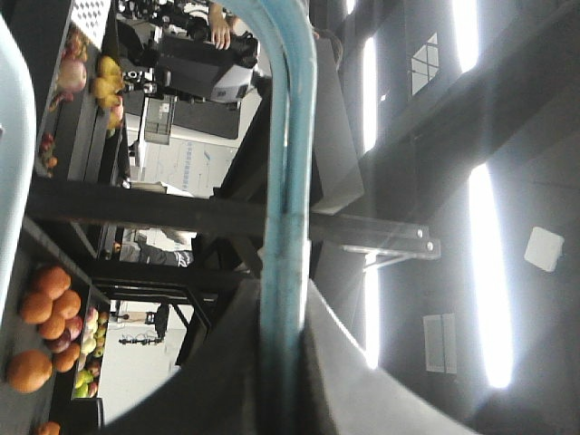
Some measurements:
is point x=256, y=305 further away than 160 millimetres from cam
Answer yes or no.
no
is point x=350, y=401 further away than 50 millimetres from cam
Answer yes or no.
yes
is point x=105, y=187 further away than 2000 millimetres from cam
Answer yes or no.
no
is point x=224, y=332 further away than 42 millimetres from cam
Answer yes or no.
yes
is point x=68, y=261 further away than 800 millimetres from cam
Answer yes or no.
yes
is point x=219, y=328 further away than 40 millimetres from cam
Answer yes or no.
yes
